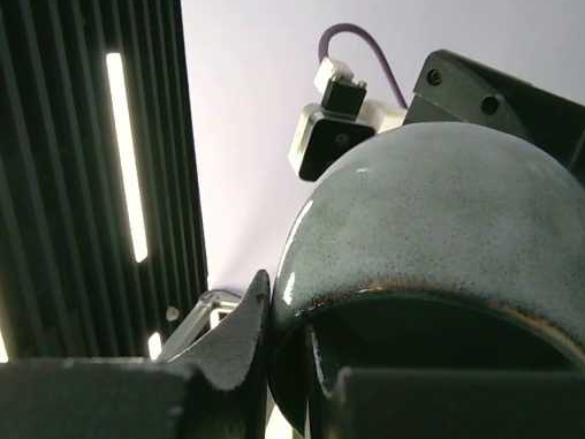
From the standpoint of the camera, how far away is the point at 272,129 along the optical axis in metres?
0.868

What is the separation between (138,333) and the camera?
2.386 meters

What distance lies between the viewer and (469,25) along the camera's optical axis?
0.731 metres

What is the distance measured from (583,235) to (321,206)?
63 mm

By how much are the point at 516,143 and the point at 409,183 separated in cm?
3.3

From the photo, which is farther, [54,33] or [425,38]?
[54,33]

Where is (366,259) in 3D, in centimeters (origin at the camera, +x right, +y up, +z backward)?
(1.7, -0.9, -10.3)

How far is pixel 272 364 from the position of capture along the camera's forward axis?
11.3 centimetres

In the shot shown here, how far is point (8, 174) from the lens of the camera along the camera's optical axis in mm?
1696

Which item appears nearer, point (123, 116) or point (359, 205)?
point (359, 205)

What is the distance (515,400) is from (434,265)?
2.60 inches

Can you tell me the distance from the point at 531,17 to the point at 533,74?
88mm

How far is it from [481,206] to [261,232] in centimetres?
85.7

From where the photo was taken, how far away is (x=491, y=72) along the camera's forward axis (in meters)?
0.206

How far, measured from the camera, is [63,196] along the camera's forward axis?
6.080 feet

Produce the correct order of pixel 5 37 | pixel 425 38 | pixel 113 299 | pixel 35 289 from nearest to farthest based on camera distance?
pixel 425 38 → pixel 5 37 → pixel 35 289 → pixel 113 299

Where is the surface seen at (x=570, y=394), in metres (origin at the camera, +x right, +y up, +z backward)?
(0.020, -0.013, -0.032)

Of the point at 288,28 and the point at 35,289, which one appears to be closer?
the point at 288,28

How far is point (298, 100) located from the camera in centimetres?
83.6

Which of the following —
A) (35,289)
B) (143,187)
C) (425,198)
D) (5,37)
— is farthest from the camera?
(143,187)

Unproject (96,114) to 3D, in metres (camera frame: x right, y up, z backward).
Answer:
(-0.902, 0.482, -2.065)

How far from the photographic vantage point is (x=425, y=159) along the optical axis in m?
0.113

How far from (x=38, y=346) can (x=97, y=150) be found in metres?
0.865
